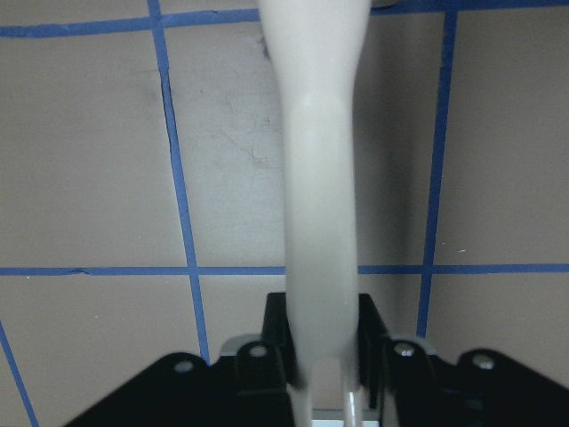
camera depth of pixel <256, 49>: 34.6 cm
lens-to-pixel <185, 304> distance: 44.7 cm
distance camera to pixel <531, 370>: 9.8 cm
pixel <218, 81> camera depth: 35.8 cm
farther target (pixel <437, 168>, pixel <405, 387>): pixel <437, 168>
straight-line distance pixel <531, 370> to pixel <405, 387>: 3.3 cm
